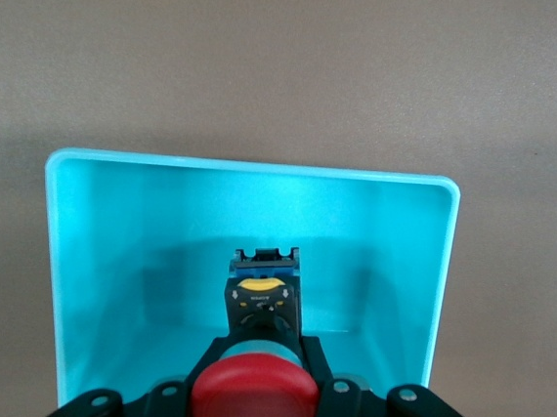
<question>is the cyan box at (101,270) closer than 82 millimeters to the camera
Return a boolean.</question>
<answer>false</answer>
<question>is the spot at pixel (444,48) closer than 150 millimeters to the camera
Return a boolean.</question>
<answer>false</answer>
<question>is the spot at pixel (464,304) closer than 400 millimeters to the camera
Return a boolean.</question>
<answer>true</answer>
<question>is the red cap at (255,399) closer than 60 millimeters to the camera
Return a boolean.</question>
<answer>false</answer>
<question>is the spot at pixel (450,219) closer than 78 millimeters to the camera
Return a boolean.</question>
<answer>false</answer>
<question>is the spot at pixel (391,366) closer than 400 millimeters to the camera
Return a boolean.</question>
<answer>true</answer>
